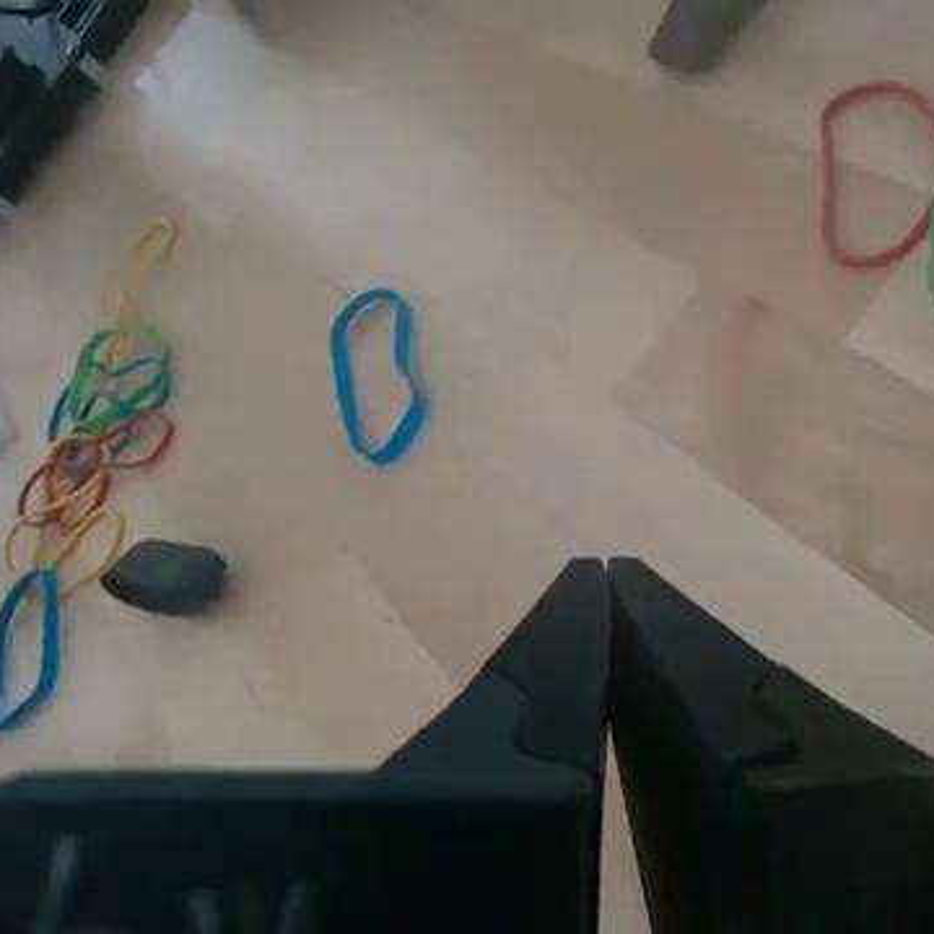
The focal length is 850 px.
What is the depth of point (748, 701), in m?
0.068
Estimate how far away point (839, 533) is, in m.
0.204
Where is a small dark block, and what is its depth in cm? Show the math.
Location: (167, 574)
Edges: (158, 613), (168, 544)
Size in the image = √((168 - 158)² + (613 - 544)²) = 70 px
Real size ≈ 2.5 cm
Depth = focal length × real size / size in the image = 850 × 2.5 / 70 = 30.4 cm
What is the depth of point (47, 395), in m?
0.431
